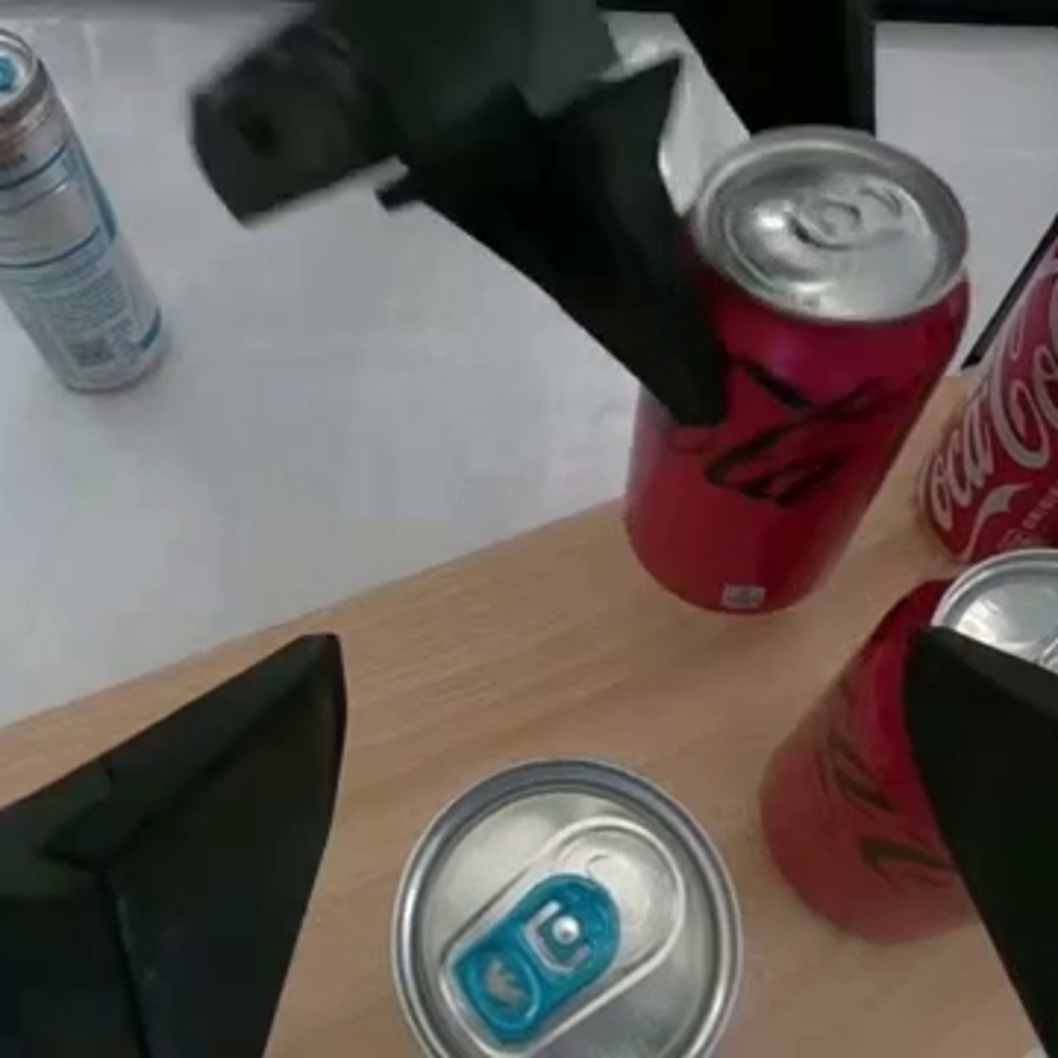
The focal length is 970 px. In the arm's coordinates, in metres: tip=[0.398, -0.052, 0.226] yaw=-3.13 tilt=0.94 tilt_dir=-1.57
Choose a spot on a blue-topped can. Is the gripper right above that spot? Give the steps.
Blue-topped can: at (568, 912)
Spot straight below the gripper: (598, 811)
Error right in the picture ≈ -0.005 m
Error up in the picture ≈ -0.014 m
Picture right, in the arm's axes = (cos(yaw), sin(yaw)) = (cos(-3.13), sin(-3.13)) = (-1.000, -0.012)
Picture up, in the arm's axes = (-sin(yaw), cos(yaw)) = (0.012, -1.000)
Move = error right × picture right + error up × picture up = -0.005 × (-1.000, -0.012) + (-0.014) × (0.012, -1.000) = (0.005, 0.014) m
Goal = tip + move = (0.398, -0.052) + (0.005, 0.014) = (0.403, -0.038) m
Distance to move = √(0.005² + 0.014²) = 0.015 m
Lined up (within 0.02 m)? 0.015 < 0.02, so yes
